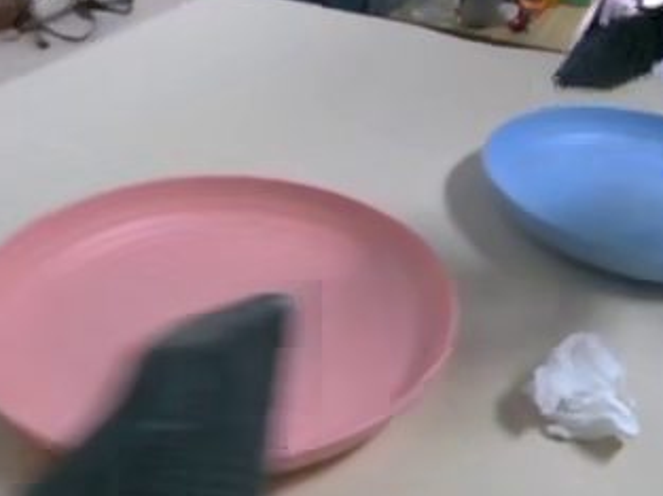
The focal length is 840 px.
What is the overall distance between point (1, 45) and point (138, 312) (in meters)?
0.357

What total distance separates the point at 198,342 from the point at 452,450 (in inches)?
9.06

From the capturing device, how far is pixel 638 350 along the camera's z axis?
0.352 meters

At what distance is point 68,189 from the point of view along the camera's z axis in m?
0.453

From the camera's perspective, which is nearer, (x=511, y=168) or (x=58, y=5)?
(x=511, y=168)

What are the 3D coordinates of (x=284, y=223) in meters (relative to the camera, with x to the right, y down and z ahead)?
(-0.021, -0.011, 0.413)

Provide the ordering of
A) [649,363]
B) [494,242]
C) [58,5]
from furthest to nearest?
1. [58,5]
2. [494,242]
3. [649,363]

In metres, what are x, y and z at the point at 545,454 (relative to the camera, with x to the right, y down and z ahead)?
(0.079, 0.077, 0.299)

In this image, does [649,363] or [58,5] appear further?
[58,5]

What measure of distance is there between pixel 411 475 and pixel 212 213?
17.9cm

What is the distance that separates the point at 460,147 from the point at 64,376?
0.286m

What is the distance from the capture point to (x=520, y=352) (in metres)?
0.349

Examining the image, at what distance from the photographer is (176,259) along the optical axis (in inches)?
15.27

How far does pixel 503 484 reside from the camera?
0.938 ft

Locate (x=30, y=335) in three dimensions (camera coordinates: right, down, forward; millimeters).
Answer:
(-113, 34, 337)

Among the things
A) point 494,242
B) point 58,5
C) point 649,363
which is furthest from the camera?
point 58,5

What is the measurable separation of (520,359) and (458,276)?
0.064 meters

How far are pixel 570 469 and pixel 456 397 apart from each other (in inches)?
2.12

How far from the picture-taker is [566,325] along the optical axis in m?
0.366

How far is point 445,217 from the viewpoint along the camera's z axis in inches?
17.47

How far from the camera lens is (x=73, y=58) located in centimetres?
62.0

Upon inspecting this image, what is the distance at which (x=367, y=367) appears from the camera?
1.078ft
